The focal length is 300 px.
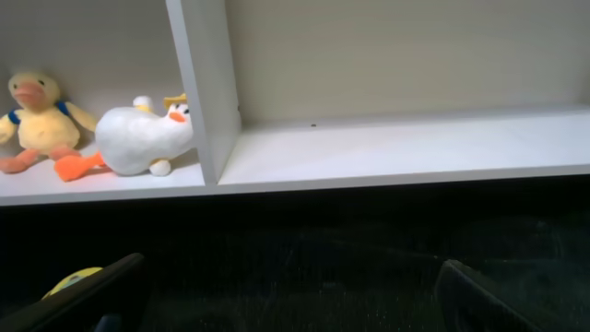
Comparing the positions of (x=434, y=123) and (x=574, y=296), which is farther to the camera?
(x=434, y=123)

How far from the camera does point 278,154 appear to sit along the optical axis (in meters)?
0.374

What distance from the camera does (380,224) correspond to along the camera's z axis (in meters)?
0.374

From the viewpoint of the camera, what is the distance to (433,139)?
0.386 m

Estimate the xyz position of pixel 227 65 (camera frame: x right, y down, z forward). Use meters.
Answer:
(-0.087, -0.136, 0.394)

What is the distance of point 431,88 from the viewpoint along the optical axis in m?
0.468

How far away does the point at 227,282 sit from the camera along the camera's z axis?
31.3 cm

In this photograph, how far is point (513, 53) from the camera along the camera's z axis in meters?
0.449

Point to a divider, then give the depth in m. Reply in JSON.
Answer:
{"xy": [207, 92], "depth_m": 0.307}

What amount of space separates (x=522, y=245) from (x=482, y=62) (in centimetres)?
27.9

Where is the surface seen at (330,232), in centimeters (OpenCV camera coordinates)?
(4.5, 7.8, 36.8)

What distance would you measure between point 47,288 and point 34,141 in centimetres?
19.0

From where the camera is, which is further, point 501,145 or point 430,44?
point 430,44

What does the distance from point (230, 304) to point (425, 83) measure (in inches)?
16.22

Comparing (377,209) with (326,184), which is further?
(377,209)

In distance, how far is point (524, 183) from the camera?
38.8 centimetres

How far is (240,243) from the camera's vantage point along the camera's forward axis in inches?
14.40

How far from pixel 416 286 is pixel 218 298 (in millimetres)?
194
